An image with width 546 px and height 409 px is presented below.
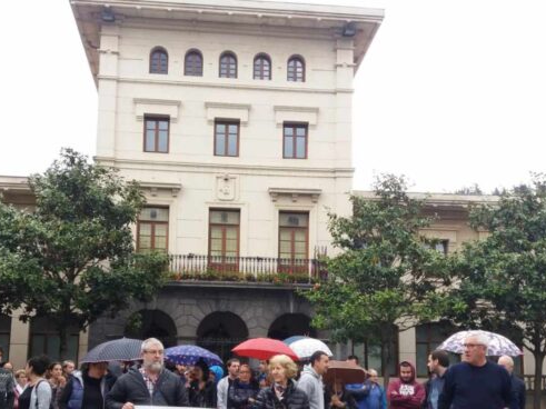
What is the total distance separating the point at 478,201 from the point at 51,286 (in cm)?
1512

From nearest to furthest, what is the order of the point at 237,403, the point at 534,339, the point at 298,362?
1. the point at 237,403
2. the point at 298,362
3. the point at 534,339

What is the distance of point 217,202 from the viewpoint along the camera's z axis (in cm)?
3146

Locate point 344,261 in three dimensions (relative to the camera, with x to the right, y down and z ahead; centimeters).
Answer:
(208, 167, 2688)

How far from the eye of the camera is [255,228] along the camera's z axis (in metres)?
31.4

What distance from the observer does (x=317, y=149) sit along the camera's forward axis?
32.1m

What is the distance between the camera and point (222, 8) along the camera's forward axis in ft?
103

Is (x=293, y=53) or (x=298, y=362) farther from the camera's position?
(x=293, y=53)

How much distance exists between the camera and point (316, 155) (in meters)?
32.0

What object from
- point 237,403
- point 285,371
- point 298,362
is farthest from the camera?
point 298,362

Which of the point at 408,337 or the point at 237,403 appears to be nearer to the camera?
the point at 237,403

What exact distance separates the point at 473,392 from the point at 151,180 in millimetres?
23043

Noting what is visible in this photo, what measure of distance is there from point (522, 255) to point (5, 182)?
56.6 feet

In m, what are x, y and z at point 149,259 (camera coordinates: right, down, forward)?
(-3.62, 1.61, 27.06)

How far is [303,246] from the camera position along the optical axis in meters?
31.6

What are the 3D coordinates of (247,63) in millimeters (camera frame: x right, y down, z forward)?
(-898, -4939, 32387)

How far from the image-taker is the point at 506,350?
16531 mm

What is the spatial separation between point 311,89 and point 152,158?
6060 millimetres

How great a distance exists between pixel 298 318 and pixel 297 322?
20cm

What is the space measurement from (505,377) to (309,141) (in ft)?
76.0

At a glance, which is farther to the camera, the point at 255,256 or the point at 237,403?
the point at 255,256

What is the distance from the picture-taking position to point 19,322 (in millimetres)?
31194

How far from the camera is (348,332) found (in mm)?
26414
